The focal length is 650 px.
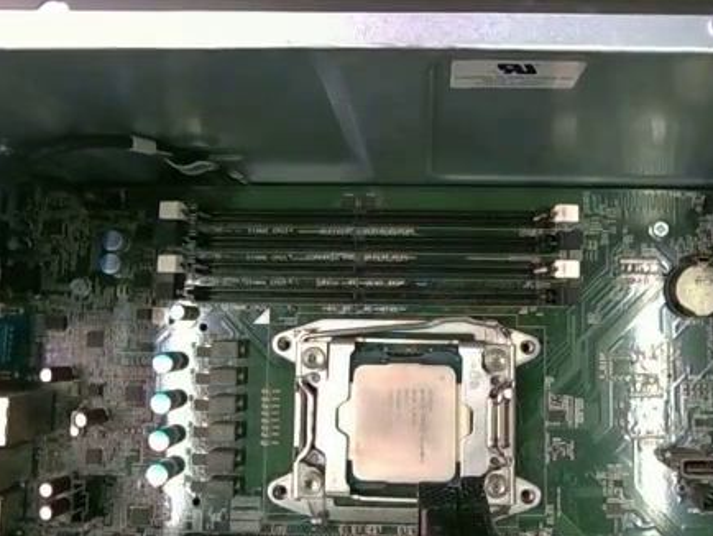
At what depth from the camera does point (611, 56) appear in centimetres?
11.0

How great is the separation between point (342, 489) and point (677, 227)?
16.4cm

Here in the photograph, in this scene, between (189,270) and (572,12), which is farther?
(189,270)

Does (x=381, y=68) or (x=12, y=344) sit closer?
(x=381, y=68)

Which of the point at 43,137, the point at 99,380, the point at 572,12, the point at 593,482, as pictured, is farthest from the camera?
the point at 99,380

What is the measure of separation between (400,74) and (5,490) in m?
0.21

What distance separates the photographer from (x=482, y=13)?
10.8 centimetres

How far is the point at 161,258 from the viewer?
0.25 metres

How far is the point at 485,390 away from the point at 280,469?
0.274 ft

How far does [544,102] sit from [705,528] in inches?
7.05

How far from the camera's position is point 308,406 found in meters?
0.25

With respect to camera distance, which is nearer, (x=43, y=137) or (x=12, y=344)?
(x=43, y=137)

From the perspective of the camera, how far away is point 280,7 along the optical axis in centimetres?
11.2

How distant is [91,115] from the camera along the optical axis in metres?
0.19

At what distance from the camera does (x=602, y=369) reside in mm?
244

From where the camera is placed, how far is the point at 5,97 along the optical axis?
16.3cm

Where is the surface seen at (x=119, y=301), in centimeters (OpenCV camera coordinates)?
(-9.3, 1.3, 26.5)

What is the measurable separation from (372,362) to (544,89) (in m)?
0.13

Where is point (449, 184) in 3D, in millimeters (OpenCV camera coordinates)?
(37, -33, 254)

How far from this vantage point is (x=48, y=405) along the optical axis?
26.1cm

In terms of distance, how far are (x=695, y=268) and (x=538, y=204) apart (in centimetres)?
6.5

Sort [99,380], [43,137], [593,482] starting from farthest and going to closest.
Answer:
1. [99,380]
2. [593,482]
3. [43,137]

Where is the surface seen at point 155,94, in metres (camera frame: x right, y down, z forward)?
(-0.050, -0.044, 0.168)
